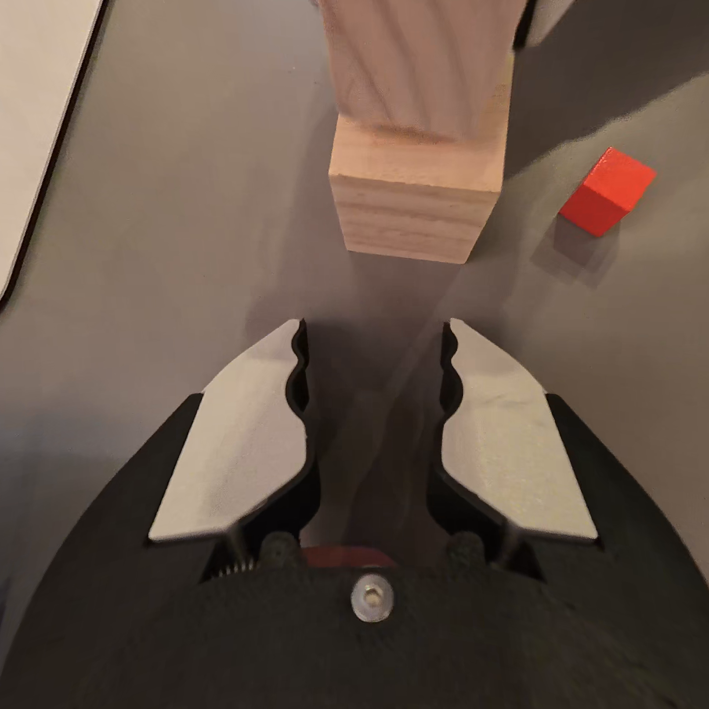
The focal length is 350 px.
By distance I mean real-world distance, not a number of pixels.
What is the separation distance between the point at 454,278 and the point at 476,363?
60 millimetres

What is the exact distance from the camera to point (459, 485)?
0.067m

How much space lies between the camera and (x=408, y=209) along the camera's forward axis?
0.113 metres

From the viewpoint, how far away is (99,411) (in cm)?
15.1

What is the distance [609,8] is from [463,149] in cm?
15.4

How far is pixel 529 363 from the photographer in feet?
0.453

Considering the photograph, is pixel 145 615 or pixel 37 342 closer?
pixel 145 615

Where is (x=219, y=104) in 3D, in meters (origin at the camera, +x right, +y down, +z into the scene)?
(-0.063, -0.119, 0.171)

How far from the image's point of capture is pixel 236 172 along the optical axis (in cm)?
16.4

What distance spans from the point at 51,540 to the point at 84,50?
222 mm

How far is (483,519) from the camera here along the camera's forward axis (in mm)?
63

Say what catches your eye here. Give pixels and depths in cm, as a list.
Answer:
- large wooden cube (415,199): 10.8 cm
- grey table (182,202): 16.4 cm
- held cube (425,30): 6.9 cm
- small red cube (607,189): 12.6 cm

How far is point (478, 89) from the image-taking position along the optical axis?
0.258 ft

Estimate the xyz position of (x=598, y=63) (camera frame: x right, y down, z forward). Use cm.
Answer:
(11.5, -13.7, 15.7)

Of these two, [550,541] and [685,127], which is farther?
[685,127]

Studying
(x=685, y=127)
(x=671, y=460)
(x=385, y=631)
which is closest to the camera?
(x=385, y=631)

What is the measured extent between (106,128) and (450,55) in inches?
6.92

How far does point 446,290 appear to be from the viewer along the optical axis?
0.146 metres
